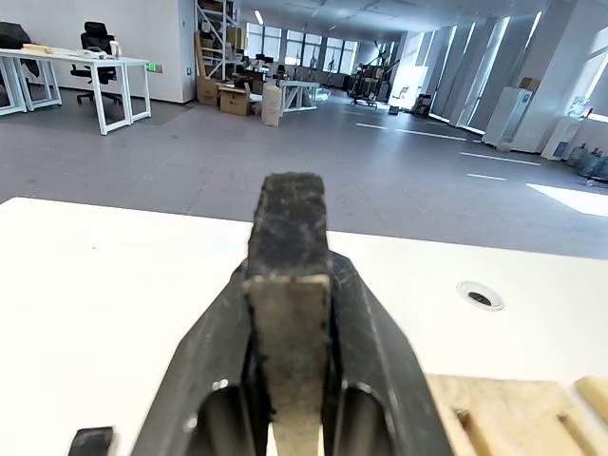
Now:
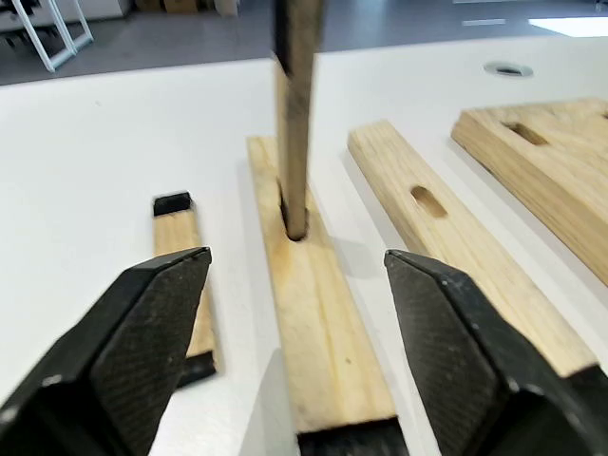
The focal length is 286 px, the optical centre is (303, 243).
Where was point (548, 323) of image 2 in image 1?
out of view
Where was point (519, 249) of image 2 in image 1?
out of view
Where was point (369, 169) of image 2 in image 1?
hidden
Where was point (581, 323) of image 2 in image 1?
out of view
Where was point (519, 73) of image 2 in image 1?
[488, 302]
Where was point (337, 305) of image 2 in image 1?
out of view
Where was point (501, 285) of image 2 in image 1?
out of view
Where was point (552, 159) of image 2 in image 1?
out of view
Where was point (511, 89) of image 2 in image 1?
[479, 326]
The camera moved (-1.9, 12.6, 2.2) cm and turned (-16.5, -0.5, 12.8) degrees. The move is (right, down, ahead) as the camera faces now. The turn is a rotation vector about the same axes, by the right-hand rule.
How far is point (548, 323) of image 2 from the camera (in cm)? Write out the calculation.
Match in image 1: out of view, so can't triangulate
Estimated depth: about 12.3 cm
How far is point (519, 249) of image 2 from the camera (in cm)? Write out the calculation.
Match in image 1: out of view, so can't triangulate
Estimated depth: about 17.8 cm
